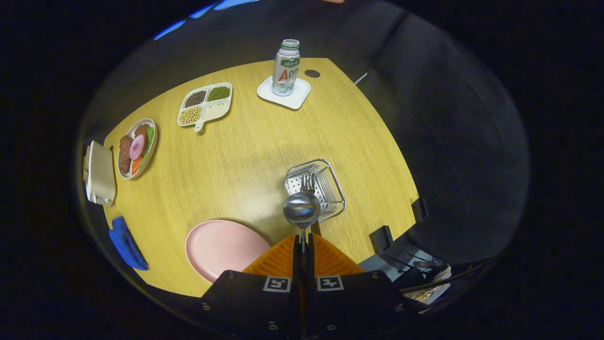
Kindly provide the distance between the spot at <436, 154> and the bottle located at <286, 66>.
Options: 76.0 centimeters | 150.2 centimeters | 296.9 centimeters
76.0 centimeters
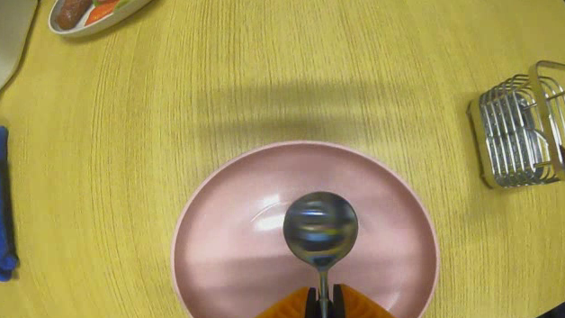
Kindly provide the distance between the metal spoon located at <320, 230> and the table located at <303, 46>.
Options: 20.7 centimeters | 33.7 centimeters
20.7 centimeters
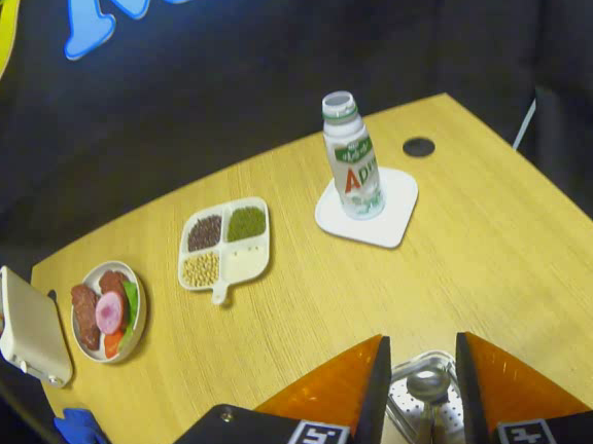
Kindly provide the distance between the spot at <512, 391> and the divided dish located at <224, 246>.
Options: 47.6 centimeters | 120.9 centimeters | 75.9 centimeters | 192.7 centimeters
47.6 centimeters
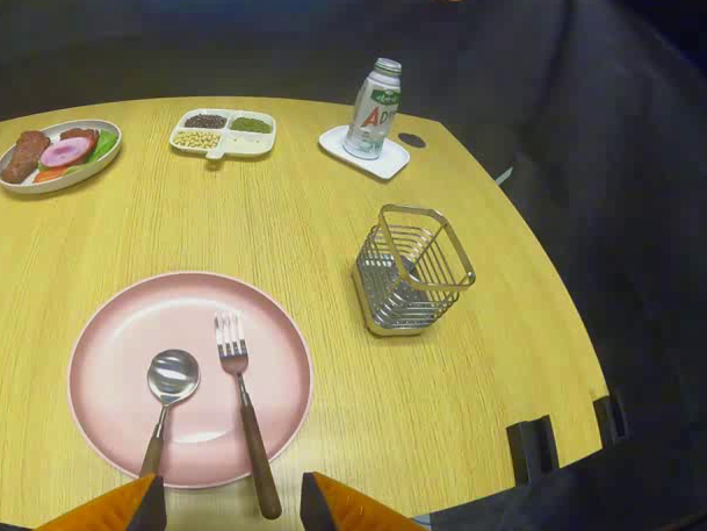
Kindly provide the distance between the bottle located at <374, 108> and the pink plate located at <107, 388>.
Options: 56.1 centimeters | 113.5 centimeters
56.1 centimeters
